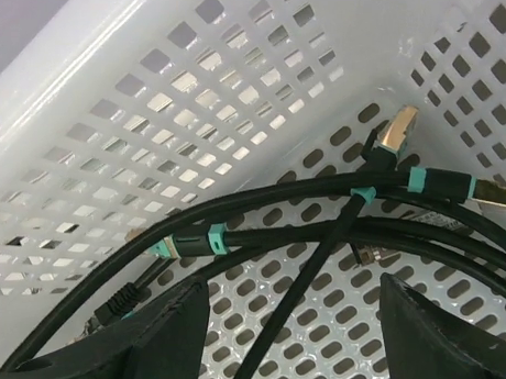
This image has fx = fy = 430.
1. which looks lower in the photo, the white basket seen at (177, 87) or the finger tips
the finger tips
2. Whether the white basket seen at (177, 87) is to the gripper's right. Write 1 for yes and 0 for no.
0
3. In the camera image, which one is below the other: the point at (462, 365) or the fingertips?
the point at (462, 365)
